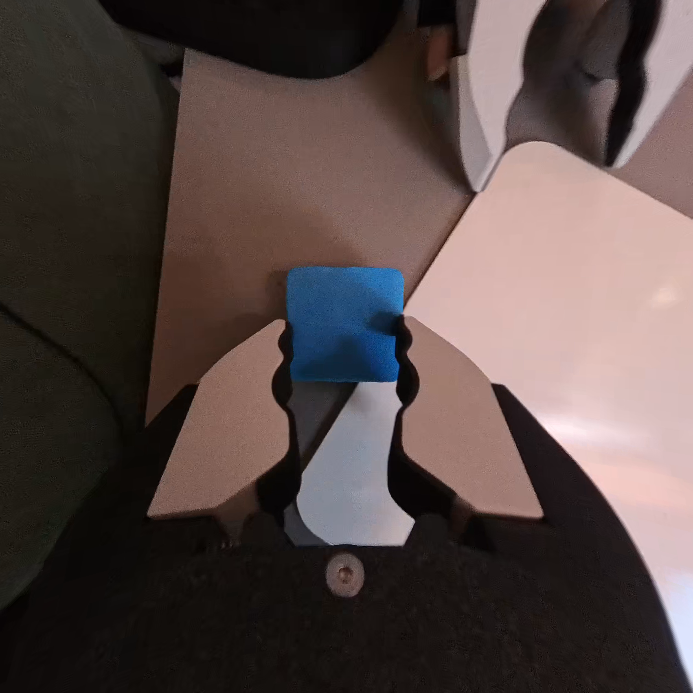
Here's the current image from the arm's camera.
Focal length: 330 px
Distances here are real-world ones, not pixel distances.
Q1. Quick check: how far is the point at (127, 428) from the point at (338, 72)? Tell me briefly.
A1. Looks like 8.6in.

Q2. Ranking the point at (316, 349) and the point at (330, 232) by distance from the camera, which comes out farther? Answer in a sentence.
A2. The point at (330, 232) is deeper.

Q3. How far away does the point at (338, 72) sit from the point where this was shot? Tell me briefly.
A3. Looks like 6.9in.

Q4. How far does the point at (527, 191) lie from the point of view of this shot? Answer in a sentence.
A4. The camera is 6.6in from the point at (527, 191).

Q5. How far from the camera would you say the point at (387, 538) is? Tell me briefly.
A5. 6.4in or so.

